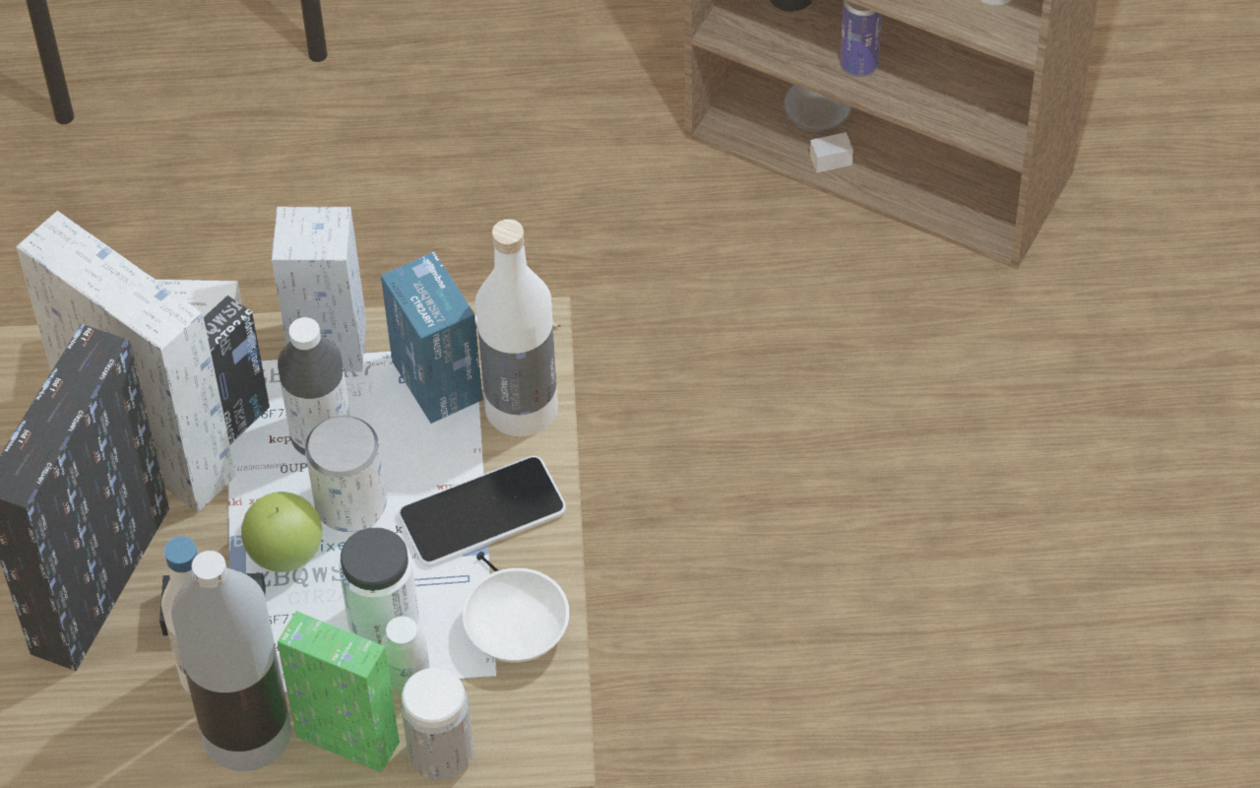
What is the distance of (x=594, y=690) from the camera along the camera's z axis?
4.365 metres

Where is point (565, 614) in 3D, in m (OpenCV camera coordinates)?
(-0.064, 0.219, 3.366)

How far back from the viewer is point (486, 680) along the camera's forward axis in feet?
11.007

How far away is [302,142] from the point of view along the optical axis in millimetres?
4888

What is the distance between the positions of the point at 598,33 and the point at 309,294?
1624 millimetres

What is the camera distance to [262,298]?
473.0 cm

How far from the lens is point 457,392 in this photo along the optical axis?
11.507 feet

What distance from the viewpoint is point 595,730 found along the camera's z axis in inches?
170.55

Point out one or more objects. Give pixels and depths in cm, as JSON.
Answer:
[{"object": "box", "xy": [432, 337], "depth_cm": 341.0}, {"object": "bottle", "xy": [516, 340], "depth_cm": 337.8}]

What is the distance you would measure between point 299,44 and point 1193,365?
54.79 inches

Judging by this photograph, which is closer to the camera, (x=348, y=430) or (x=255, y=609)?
(x=255, y=609)

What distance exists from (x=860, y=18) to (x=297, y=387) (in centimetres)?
140.6

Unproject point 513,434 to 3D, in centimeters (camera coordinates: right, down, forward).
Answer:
(-12.1, 4.2, 351.8)

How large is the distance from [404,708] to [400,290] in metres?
0.460

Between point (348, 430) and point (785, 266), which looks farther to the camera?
point (785, 266)

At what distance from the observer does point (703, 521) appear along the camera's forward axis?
450.8cm

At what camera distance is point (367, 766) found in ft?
10.827

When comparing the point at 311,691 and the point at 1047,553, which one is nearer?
the point at 311,691
